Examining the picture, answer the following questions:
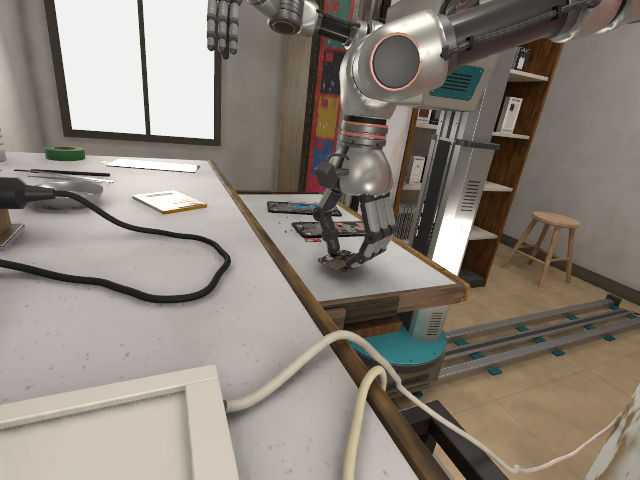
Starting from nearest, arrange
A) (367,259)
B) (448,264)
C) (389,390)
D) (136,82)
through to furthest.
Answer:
(367,259) < (448,264) < (389,390) < (136,82)

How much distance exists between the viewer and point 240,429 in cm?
16.8

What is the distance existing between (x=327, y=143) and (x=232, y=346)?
1363 millimetres

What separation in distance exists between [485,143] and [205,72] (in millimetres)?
1637

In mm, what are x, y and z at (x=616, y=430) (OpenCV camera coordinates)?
(608, 391, 706)

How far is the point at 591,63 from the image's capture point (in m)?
2.466

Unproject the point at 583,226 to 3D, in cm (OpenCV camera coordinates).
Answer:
(196.1, -10.0, 256.3)

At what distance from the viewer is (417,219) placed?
1221 millimetres

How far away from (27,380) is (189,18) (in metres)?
2.147

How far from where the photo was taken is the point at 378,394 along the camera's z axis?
19.8cm

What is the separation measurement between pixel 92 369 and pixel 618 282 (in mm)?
3097

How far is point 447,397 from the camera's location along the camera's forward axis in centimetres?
132.3

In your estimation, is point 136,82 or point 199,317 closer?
point 199,317

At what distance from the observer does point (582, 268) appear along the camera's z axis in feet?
8.435

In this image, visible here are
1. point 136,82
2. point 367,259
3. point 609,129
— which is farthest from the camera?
point 609,129

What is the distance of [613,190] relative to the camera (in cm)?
238.2

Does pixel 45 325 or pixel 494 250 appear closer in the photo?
pixel 45 325

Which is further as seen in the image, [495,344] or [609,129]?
[609,129]

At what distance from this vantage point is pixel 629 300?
2318 mm

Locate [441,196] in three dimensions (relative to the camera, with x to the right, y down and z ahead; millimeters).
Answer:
(381, -136, 1079)

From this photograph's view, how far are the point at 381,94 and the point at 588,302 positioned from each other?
2.466m

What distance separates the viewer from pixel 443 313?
1190 millimetres

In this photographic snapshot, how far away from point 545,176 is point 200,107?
2664 millimetres
